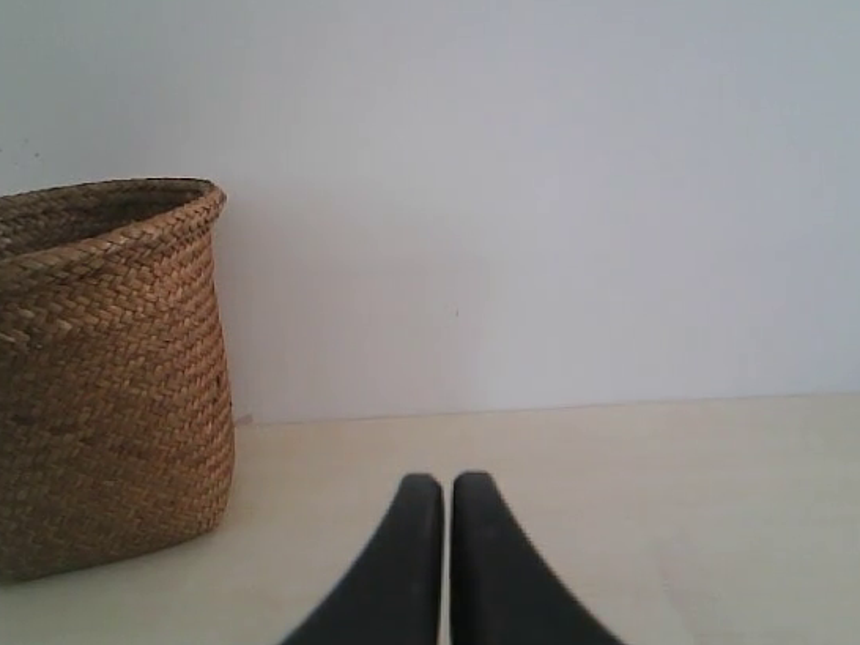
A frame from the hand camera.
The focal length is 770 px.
Relative to the hand, does the basket at (90, 399) fall on the left or right?
left
If the end effector travels 17 cm straight along where it's pointed, does it stop short of the basket at (90, 399)? Yes or no?
yes
